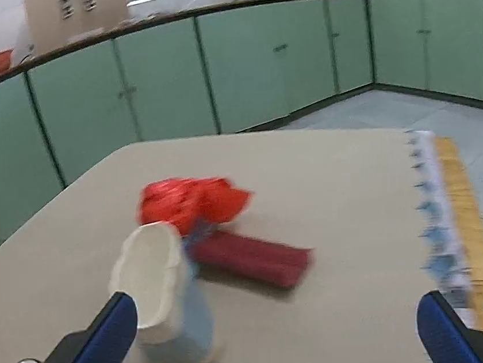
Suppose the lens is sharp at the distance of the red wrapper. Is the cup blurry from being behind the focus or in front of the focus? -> In front of the focus
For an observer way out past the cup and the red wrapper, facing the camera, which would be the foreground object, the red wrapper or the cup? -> The red wrapper
